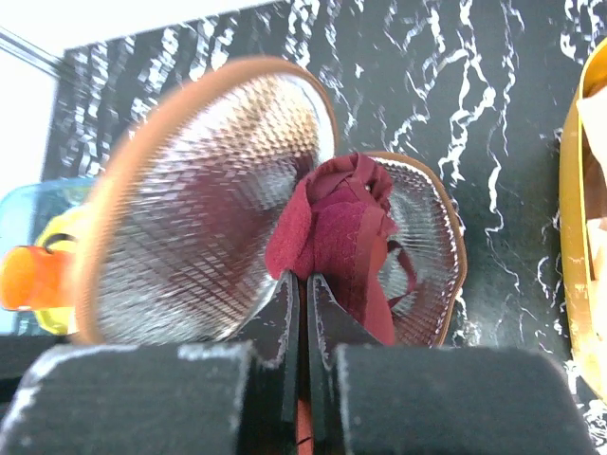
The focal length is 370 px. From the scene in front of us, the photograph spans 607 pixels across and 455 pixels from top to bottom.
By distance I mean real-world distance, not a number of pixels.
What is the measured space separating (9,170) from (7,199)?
0.17 meters

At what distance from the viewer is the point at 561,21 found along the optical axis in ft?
1.29

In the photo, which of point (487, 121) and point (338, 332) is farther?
point (487, 121)

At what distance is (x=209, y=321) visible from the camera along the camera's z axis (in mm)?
179

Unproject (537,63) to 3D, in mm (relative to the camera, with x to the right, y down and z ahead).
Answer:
(248, -181, 395)

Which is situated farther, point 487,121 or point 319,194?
point 487,121

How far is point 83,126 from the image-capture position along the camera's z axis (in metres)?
0.66

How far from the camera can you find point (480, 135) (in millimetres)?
406

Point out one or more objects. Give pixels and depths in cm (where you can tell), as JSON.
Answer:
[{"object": "mesh", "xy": [191, 219]}, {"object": "dark red bra", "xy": [341, 237], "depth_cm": 13.6}]

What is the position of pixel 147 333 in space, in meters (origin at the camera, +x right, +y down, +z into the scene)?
(-0.063, 0.040, 0.146)

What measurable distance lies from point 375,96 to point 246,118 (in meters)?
0.35

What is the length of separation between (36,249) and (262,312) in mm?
534

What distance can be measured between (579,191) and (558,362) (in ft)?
0.56

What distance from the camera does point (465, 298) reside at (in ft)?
1.27

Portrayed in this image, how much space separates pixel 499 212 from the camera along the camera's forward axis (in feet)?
1.27

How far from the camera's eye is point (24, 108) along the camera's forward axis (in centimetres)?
70.5

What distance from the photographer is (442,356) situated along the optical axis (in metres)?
0.03

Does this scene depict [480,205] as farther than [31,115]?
No
